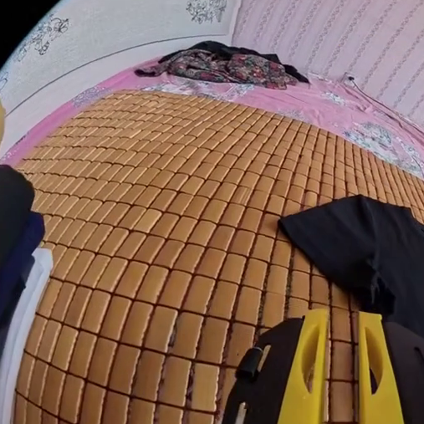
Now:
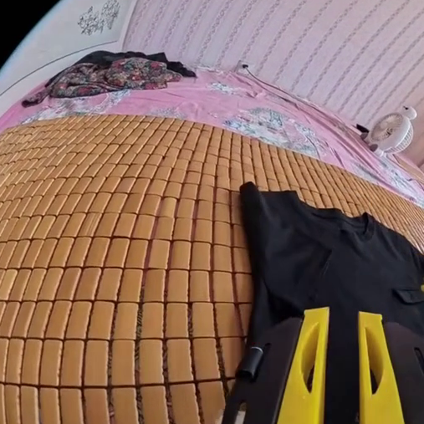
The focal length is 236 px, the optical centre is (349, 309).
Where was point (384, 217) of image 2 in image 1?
out of view
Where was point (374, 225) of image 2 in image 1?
out of view
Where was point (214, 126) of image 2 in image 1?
[337, 135]
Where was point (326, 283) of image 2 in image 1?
out of view
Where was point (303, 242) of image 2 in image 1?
[415, 253]
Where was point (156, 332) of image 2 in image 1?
[303, 295]
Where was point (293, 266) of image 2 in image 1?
[408, 271]
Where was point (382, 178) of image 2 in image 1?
out of view
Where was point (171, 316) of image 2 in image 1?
[316, 286]
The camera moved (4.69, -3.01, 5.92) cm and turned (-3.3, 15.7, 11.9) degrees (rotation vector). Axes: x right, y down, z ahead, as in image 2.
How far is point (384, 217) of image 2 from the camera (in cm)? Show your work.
Same point in image 1: out of view, so can't triangulate
Estimated depth ≈ 58.0 cm
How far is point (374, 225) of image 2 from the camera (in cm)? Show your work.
Same point in image 1: out of view, so can't triangulate
Estimated depth ≈ 49.9 cm
